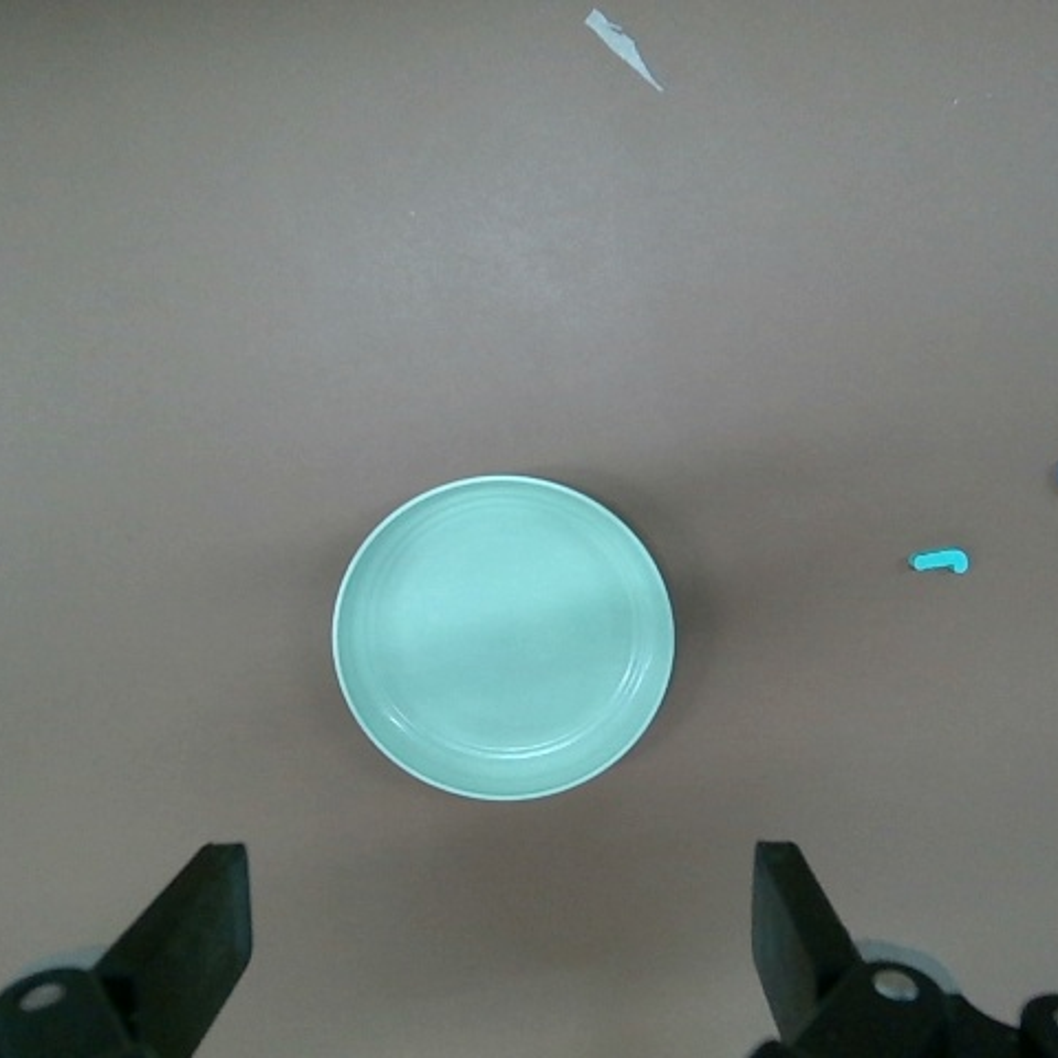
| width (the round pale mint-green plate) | 19.8 cm |
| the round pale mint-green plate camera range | 51.7 cm |
